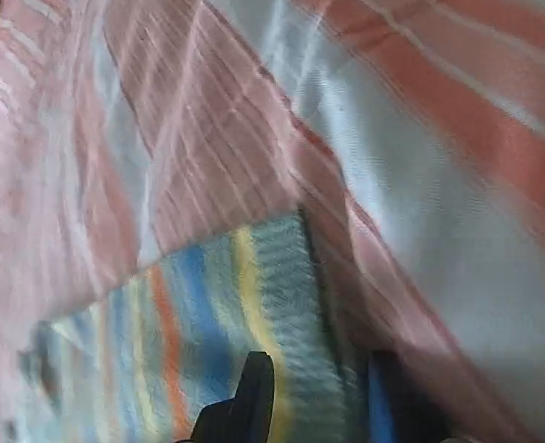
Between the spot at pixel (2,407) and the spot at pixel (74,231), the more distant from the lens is the spot at pixel (2,407).
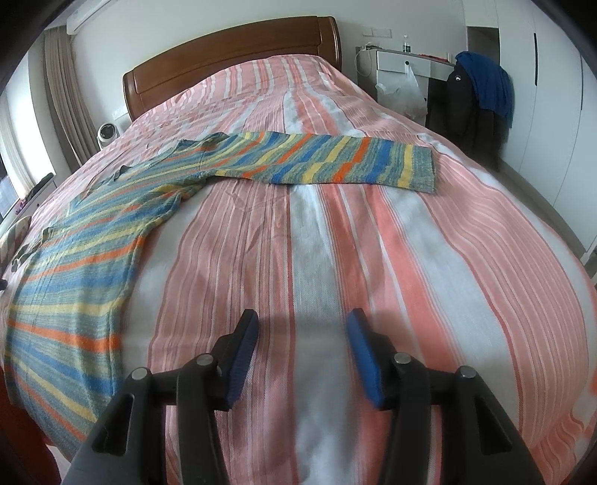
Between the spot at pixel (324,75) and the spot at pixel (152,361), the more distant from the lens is the spot at pixel (324,75).
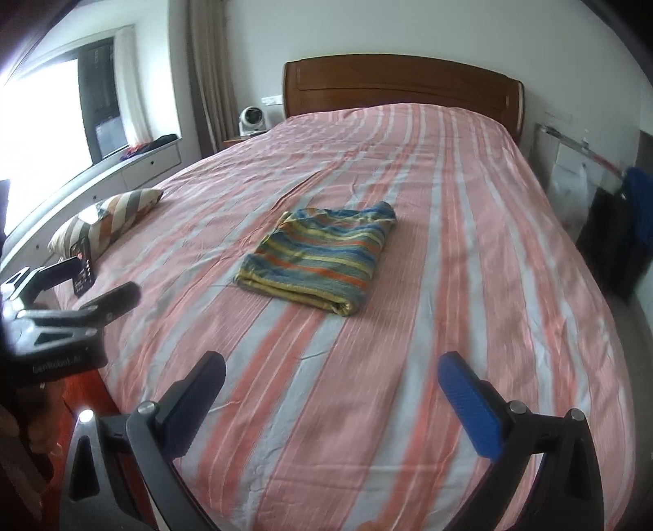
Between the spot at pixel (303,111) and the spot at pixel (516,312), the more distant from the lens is the spot at pixel (303,111).
